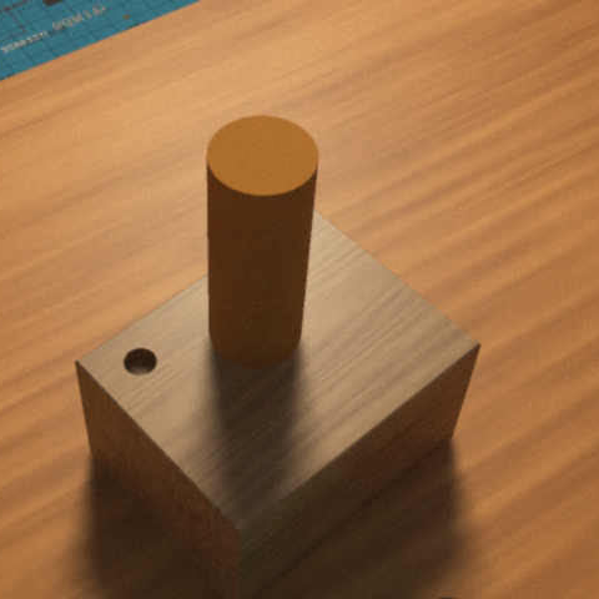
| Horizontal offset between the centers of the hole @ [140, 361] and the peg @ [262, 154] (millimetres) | 30 mm |
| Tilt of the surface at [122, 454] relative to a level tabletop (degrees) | 90 degrees |
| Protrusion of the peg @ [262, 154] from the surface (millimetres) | 61 mm |
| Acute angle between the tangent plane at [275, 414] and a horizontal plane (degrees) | 0 degrees |
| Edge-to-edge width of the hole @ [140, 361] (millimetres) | 8 mm |
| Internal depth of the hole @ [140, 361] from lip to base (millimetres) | 4 mm |
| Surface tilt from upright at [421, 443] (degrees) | 0 degrees |
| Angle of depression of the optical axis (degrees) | 52 degrees |
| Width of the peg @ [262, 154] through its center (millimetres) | 23 mm |
